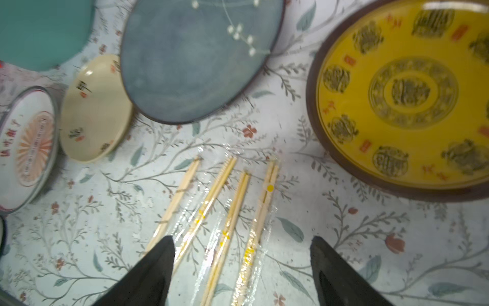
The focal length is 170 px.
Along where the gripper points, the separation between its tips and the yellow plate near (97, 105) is 20.3 centimeters.
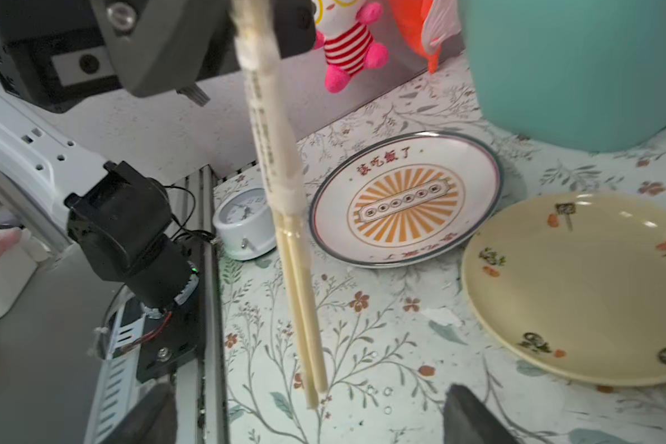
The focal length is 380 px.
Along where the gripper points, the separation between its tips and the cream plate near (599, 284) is 14.5 centimeters.
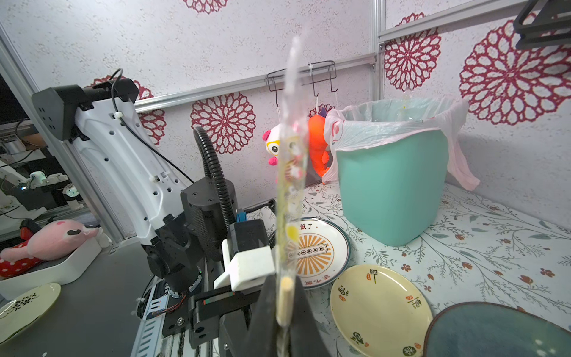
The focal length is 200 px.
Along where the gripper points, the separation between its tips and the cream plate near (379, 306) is 15.0 centimeters.
